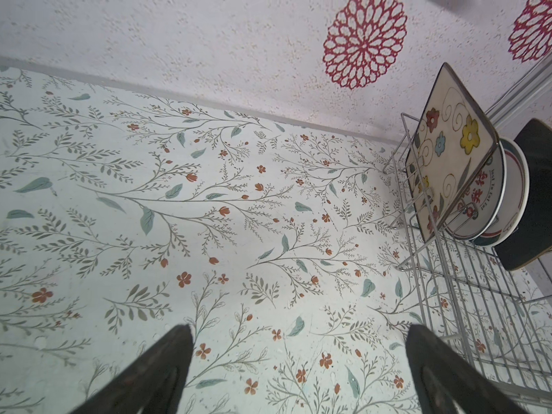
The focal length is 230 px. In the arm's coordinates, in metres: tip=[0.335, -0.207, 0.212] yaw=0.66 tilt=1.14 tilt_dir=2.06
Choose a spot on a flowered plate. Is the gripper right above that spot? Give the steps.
Flowered plate: at (455, 137)
Going straight down, the gripper lands at: (232, 372)
Offset right in the picture: about 0.264 m
Offset up in the picture: about 0.266 m
Picture right, in the arm's axes = (cos(yaw), sin(yaw)) = (cos(0.66), sin(0.66)) = (0.790, 0.613)
Picture up, in the arm's axes = (-sin(yaw), cos(yaw)) = (-0.613, 0.790)
Move = offset right * picture right + offset up * picture up = 0.264 * (0.790, 0.613) + 0.266 * (-0.613, 0.790) = (0.046, 0.372) m
New position = tip + move = (0.335, -0.207) + (0.046, 0.372) = (0.381, 0.165) m
Distance to move = sqrt(0.046^2 + 0.372^2) = 0.375 m
Lined up (within 0.02 m)? 0.375 >= 0.02, so no
